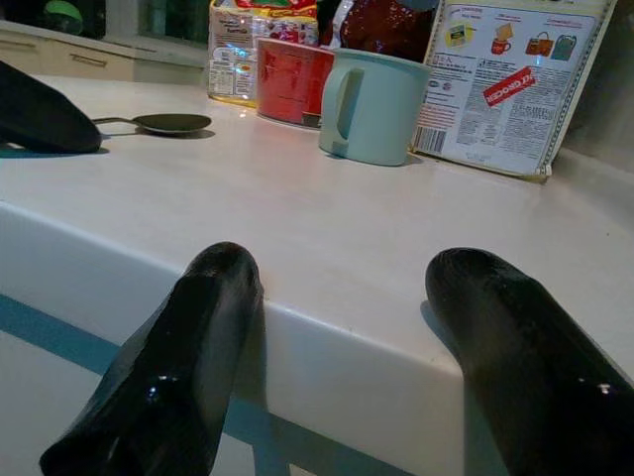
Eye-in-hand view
Between the point at [538, 102] and the point at [82, 259], which is at greater depth?

the point at [538, 102]

I'd like the distance from the camera to the point at [62, 274].

approx. 12.2 cm

is the camera less than 8.8 cm away from the point at [16, 233]

no

